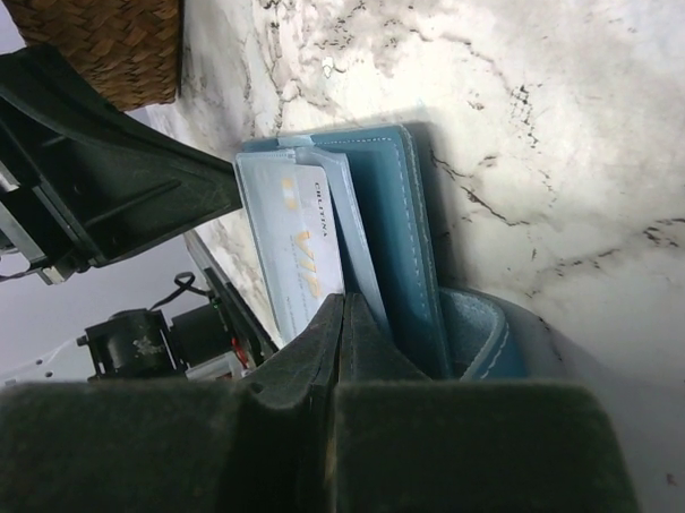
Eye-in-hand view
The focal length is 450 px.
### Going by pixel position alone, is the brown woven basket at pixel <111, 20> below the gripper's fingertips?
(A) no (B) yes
A

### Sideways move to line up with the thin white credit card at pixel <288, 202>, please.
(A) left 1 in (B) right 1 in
A

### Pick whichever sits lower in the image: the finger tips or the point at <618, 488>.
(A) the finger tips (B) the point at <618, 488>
B

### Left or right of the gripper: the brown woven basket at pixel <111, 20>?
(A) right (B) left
B

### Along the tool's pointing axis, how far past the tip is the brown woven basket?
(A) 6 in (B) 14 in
A

